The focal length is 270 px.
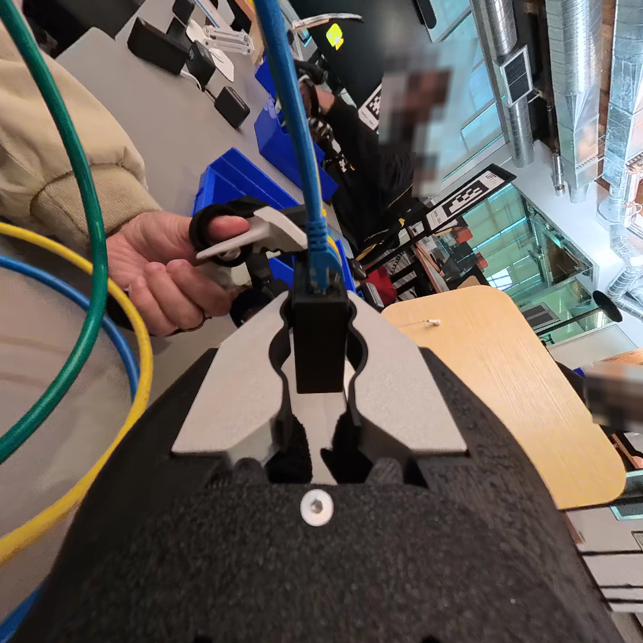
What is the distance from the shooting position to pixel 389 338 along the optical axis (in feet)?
0.323

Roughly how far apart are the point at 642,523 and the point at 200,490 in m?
5.193

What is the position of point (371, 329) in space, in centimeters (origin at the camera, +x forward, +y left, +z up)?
(10.4, -1.9, -0.3)

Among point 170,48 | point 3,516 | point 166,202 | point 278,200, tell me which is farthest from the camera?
point 170,48

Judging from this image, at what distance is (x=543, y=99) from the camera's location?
442.7 cm

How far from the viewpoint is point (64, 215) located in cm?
20.5

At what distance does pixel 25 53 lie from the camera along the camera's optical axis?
0.328 feet

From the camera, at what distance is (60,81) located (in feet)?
0.665

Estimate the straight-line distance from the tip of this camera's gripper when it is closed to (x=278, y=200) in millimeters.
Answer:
430

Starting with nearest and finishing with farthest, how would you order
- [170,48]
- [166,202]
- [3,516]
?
[3,516], [166,202], [170,48]

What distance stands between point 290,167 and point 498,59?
5245 mm

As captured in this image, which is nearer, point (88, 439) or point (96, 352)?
point (88, 439)

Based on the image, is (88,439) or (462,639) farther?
(88,439)

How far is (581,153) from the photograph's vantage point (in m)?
3.726

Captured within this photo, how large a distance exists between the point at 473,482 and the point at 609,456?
1.460 ft

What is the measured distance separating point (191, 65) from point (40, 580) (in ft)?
3.303

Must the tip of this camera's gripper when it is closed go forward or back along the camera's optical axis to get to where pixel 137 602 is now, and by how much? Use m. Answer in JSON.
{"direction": "back", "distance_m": 0.113}

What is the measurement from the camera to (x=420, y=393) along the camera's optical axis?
3.04 inches

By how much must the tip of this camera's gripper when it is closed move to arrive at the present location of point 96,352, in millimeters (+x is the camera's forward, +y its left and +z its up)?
(94, 204, -43)

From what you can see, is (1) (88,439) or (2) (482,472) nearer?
(2) (482,472)

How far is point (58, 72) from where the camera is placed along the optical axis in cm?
20.3

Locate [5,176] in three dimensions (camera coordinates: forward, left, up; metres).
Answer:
(0.191, 0.224, 0.102)

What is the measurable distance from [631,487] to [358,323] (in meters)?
1.970

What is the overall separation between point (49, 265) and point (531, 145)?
706.5cm

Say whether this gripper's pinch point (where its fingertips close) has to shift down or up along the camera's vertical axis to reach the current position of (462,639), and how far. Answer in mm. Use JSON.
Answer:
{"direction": "down", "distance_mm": 58}

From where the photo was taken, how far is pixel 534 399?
385 mm

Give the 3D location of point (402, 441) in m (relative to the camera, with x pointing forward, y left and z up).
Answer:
(0.064, -0.019, -0.029)
